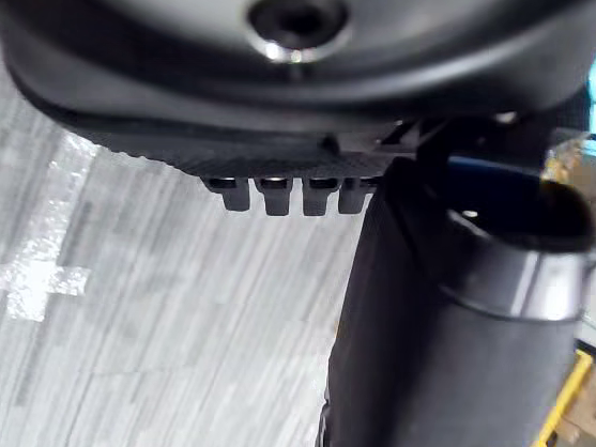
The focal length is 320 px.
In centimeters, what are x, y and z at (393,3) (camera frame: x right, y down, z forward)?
(1.1, -2.6, 4.0)

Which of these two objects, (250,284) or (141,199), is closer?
(141,199)

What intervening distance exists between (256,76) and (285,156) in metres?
0.03

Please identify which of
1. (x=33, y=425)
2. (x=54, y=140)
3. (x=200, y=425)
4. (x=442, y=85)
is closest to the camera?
(x=442, y=85)

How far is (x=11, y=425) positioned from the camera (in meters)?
0.68

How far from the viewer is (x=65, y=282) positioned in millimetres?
637

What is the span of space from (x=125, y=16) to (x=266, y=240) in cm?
87.6

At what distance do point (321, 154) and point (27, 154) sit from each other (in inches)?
26.21

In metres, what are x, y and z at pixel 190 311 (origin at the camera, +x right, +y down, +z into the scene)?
(-0.281, 0.234, 0.832)

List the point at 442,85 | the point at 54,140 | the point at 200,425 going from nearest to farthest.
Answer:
the point at 442,85, the point at 54,140, the point at 200,425

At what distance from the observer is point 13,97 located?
0.51 m

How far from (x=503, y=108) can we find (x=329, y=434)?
7.6cm

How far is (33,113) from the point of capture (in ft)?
1.73

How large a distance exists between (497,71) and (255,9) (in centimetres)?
3.2

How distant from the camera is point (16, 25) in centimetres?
4.4

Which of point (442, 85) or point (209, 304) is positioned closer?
point (442, 85)

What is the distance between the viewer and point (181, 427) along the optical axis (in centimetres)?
99.7

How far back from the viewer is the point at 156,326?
78.9 centimetres

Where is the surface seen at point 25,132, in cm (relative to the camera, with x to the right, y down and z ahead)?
(-44.8, -15.0, 52.8)

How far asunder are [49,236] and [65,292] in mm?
123

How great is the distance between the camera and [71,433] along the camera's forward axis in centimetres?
76.4

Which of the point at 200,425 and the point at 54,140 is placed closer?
the point at 54,140

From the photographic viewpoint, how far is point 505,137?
0.05 m
